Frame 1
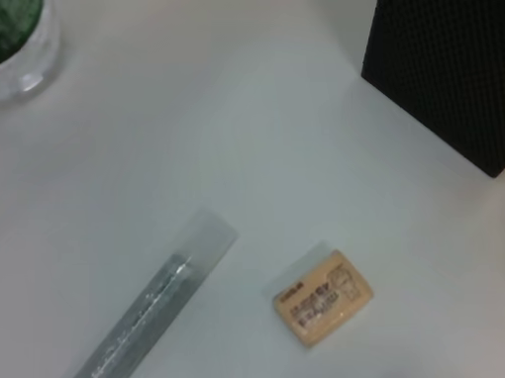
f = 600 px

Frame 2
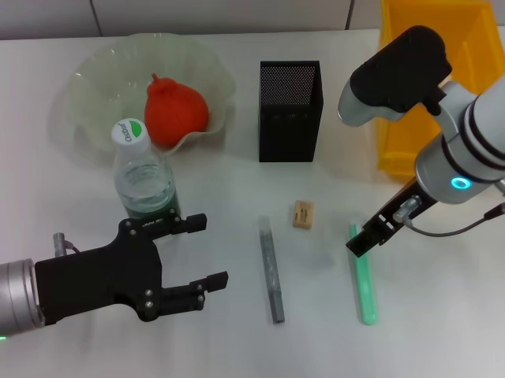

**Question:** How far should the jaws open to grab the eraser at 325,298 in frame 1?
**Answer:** around 2.3 centimeters

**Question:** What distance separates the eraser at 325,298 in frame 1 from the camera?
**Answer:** around 21.8 centimeters

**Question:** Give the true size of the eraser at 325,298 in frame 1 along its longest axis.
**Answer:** around 3.2 centimeters

